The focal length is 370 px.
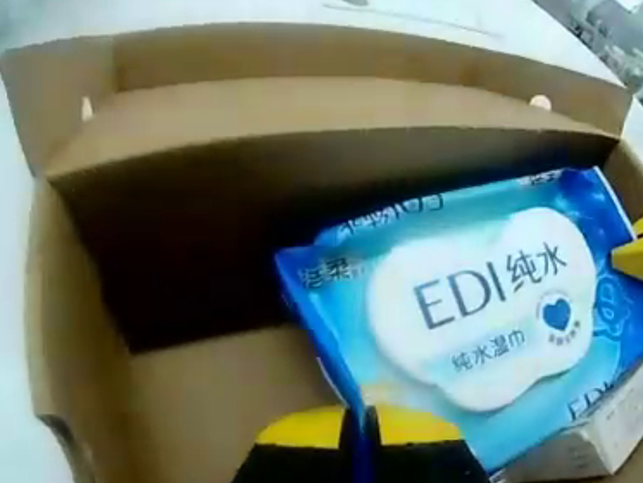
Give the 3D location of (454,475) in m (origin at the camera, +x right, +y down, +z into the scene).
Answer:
(0.029, 0.053, 0.066)

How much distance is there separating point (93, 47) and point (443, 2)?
1.712 ft

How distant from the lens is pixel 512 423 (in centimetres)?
11.0

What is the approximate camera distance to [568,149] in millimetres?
159

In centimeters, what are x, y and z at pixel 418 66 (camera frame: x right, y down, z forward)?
(7.5, -14.1, 26.1)

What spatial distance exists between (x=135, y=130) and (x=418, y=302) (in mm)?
115

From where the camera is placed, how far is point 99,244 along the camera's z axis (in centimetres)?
10.1

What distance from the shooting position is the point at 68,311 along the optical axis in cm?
7.7

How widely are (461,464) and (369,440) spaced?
3.3 centimetres

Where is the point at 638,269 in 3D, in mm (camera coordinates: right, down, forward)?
(150, 14, 124)

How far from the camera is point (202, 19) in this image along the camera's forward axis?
291 mm

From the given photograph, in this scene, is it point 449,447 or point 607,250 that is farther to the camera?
point 607,250

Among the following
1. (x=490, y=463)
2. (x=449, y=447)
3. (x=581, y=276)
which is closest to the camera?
(x=449, y=447)

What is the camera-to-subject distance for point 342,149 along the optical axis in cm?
11.3

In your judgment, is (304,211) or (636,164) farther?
(636,164)

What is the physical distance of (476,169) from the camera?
0.478 ft

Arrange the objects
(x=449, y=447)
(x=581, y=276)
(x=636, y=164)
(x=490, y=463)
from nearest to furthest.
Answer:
(x=449, y=447) < (x=490, y=463) < (x=581, y=276) < (x=636, y=164)

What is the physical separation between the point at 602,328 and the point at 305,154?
14.7cm

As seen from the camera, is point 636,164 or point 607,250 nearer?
point 607,250

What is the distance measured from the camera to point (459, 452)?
0.07 metres

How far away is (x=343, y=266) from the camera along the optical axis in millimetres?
128

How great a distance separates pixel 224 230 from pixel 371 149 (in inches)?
2.21

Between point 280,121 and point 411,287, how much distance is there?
72 millimetres
